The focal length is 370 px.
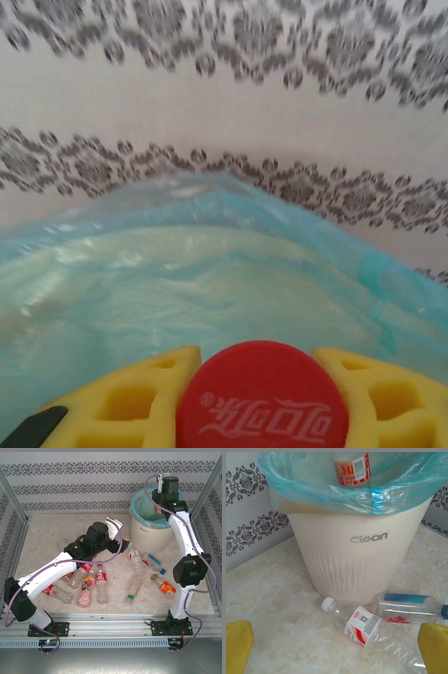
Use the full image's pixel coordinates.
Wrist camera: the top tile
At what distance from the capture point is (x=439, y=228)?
35.8 centimetres

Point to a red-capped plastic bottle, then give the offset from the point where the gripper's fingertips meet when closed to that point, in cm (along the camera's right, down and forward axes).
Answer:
(262, 397), offset (0.1, -0.6, -2.9)

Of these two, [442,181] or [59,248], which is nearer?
[59,248]

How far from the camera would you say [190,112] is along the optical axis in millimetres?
272

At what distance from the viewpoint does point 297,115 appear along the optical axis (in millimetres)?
270

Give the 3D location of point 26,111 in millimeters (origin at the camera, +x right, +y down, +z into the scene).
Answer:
(-145, -83, 278)

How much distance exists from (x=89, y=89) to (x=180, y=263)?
0.540 ft

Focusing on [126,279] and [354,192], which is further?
[354,192]

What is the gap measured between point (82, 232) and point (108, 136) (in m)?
0.159

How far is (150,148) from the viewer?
299 mm

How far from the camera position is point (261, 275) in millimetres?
173

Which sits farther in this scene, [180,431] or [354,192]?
[354,192]

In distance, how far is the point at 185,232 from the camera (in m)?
0.163

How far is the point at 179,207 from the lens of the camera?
16.4 centimetres

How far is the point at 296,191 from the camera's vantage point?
328 mm

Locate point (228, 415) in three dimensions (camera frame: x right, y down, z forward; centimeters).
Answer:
(0.1, 3.3, 6.2)

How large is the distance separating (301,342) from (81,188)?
24.5cm

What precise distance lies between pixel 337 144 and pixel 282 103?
0.191 ft
